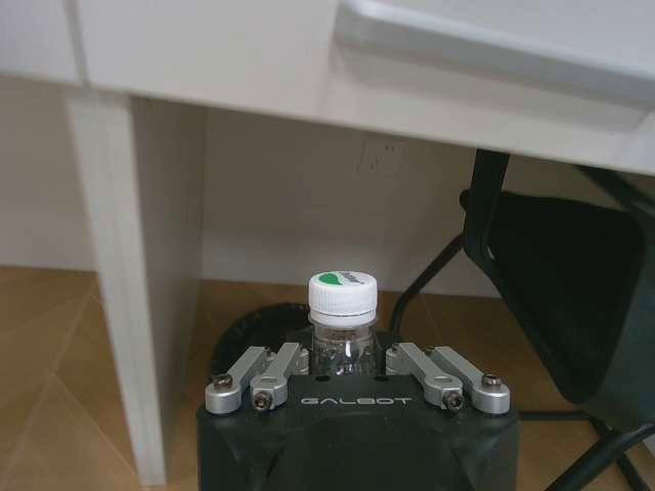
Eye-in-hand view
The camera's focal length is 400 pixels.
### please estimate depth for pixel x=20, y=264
90.8 centimetres

